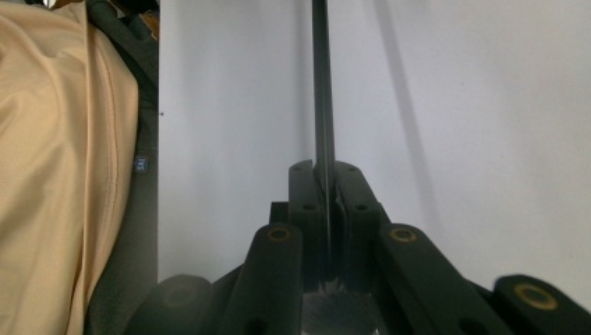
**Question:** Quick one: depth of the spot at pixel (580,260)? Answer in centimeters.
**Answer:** Roughly 13.0 cm.

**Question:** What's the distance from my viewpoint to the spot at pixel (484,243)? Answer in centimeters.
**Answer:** Somewhere near 13.8 cm.

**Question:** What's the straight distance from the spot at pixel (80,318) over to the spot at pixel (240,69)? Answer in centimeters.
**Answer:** About 21.6 cm, straight-line.

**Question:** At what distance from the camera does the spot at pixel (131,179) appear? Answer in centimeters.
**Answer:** The camera is 24.6 cm from the spot at pixel (131,179).

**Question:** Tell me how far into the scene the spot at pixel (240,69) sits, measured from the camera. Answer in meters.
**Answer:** Around 0.177 m.

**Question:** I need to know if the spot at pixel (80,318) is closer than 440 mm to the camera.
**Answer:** yes

